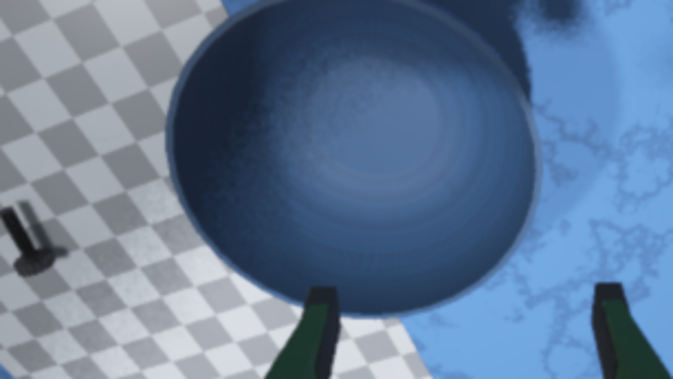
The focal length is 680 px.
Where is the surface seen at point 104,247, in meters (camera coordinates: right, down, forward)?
(-0.124, 0.032, 0.415)

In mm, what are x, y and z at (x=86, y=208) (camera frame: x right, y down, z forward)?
(-130, 10, 403)

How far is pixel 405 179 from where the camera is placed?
0.351 metres

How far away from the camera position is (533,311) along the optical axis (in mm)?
385

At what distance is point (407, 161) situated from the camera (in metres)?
0.347

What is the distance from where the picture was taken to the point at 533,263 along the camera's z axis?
1.208 ft

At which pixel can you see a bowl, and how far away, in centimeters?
(355, 150), 34.9 centimeters

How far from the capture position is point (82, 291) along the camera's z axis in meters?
0.434

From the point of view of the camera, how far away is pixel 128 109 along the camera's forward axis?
367 mm

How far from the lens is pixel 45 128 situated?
382 mm

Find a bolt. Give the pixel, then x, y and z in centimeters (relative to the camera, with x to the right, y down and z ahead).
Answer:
[29, 250], at (-15.9, 3.2, 40.9)

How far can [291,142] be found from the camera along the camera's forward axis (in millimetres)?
351
